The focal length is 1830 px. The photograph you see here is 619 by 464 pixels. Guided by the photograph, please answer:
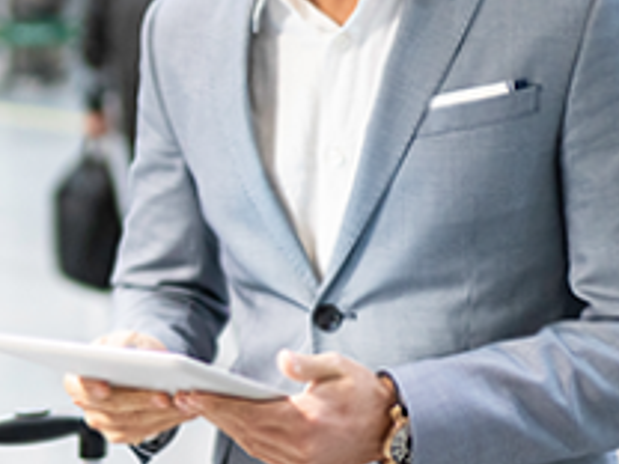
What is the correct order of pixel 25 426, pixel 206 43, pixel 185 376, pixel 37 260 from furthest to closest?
pixel 37 260
pixel 25 426
pixel 206 43
pixel 185 376

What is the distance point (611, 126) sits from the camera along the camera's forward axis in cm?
147

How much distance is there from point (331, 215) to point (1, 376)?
4259 mm

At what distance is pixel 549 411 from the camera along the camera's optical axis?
1.45m

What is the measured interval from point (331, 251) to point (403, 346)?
10 centimetres

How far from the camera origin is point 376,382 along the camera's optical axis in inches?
56.8

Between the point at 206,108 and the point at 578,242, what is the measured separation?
36 centimetres

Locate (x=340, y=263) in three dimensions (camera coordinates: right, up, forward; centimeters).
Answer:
(3, -3, 154)

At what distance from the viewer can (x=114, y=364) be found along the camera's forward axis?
140 cm

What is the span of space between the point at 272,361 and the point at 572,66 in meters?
0.37

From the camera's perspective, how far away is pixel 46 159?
10555 millimetres

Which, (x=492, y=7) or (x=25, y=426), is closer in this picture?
(x=492, y=7)

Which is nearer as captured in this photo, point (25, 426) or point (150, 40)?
point (150, 40)

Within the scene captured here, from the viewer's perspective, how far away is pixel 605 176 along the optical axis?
1468mm

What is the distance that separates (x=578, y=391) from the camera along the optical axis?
4.77 ft

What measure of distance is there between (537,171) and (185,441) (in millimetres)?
3739

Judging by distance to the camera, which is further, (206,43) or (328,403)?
(206,43)

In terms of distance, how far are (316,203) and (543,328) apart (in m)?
0.23

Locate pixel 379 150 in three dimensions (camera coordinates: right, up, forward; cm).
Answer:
(6, 7, 152)

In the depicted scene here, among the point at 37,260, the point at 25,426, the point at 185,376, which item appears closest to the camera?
the point at 185,376

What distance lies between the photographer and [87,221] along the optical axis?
16.3ft

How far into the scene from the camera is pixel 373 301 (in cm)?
155

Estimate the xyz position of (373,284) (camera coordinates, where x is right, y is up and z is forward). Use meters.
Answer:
(0.05, -0.04, 1.54)
